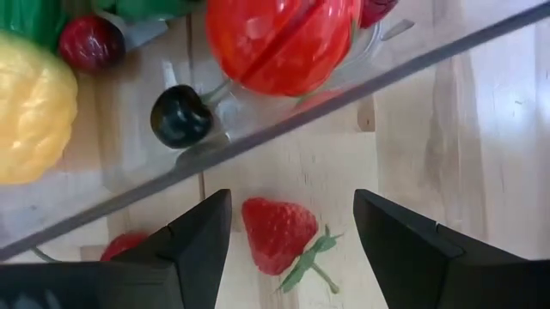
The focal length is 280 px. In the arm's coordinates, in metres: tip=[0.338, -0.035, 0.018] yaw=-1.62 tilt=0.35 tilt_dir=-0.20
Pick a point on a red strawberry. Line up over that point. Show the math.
Red strawberry: pixel (278, 233)
Where the gripper would land: (292, 191)
Offset right in the picture ≈ -0.008 m
Offset up in the picture ≈ -0.015 m
Picture right, in the arm's axes = (cos(yaw), sin(yaw)) = (cos(-1.62), sin(-1.62)) = (-0.049, -0.999)
Picture up, in the arm's axes = (-sin(yaw), cos(yaw)) = (0.999, -0.049)
Move = offset right × picture right + offset up × picture up = -0.008 × (-0.049, -0.999) + (-0.015) × (0.999, -0.049) = (-0.015, 0.009) m
New position = tip + move = (0.338, -0.035) + (-0.015, 0.009) = (0.323, -0.026) m
Distance to move = √((-0.015)² + 0.009²) = 0.017 m
Lined up already (within 0.02 m)? 0.017 < 0.02, so yes
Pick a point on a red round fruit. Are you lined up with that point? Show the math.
Red round fruit: pixel (279, 43)
Where the gripper would land: (292, 191)
Offset right in the picture ≈ -0.011 m
Offset up in the picture ≈ 0.052 m
Picture right, in the arm's axes = (cos(yaw), sin(yaw)) = (cos(-1.62), sin(-1.62)) = (-0.049, -0.999)
Picture up, in the arm's axes = (-sin(yaw), cos(yaw)) = (0.999, -0.049)
Move = offset right × picture right + offset up × picture up = -0.011 × (-0.049, -0.999) + 0.052 × (0.999, -0.049) = (0.052, 0.008) m
New position = tip + move = (0.338, -0.035) + (0.052, 0.008) = (0.390, -0.027) m
Distance to move = √(0.052² + 0.008²) = 0.053 m
Lined up (within 0.02 m)? 0.053 ≥ 0.02, so no
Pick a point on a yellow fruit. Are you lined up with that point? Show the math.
Yellow fruit: pixel (31, 108)
Where the gripper would land: (292, 191)
Offset right in the picture ≈ -0.091 m
Offset up in the picture ≈ 0.033 m
Picture right, in the arm's axes = (cos(yaw), sin(yaw)) = (cos(-1.62), sin(-1.62)) = (-0.049, -0.999)
Picture up, in the arm's axes = (-sin(yaw), cos(yaw)) = (0.999, -0.049)
Move = offset right × picture right + offset up × picture up = -0.091 × (-0.049, -0.999) + 0.033 × (0.999, -0.049) = (0.037, 0.089) m
New position = tip + move = (0.338, -0.035) + (0.037, 0.089) = (0.375, 0.054) m
Distance to move = √(0.037² + 0.089²) = 0.096 m
Lined up (within 0.02 m)? 0.096 ≥ 0.02, so no
